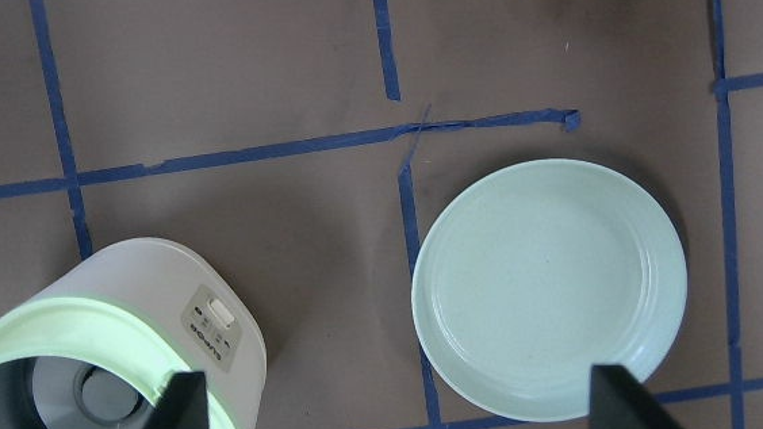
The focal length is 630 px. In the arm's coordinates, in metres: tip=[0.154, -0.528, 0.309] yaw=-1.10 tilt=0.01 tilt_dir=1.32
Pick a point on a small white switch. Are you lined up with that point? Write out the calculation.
Small white switch: pixel (217, 306)
Spot straight below the gripper: (369, 196)
Offset right in the image: about -0.101 m
Offset up in the image: about -0.059 m
Image right, in the arm's axes = (cos(yaw), sin(yaw)) = (cos(-1.10), sin(-1.10)) = (0.454, -0.891)
Image up, in the arm's axes = (-sin(yaw), cos(yaw)) = (0.891, 0.454)
Move = offset right * image right + offset up * image up = -0.101 * (0.454, -0.891) + (-0.059) * (0.891, 0.454) = (-0.098, 0.063) m
New position = tip + move = (0.154, -0.528) + (-0.098, 0.063) = (0.056, -0.465) m
Length of the move = sqrt((-0.098)^2 + 0.063^2) = 0.117 m
Lined up (within 0.02 m)? 0.117 >= 0.02, so no
